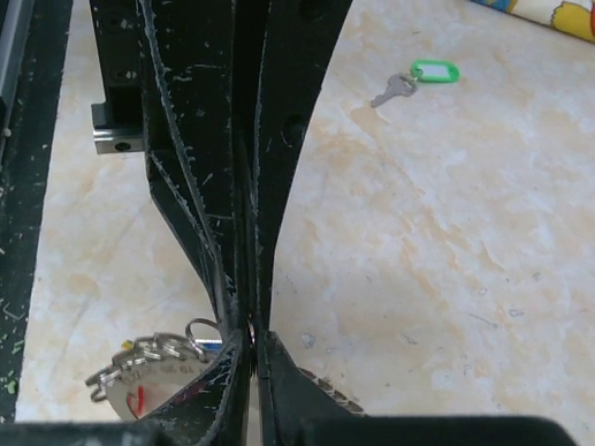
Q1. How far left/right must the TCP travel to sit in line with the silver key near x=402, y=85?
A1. 12.1 centimetres to the right

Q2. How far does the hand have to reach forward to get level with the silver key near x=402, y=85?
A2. around 29.9 centimetres

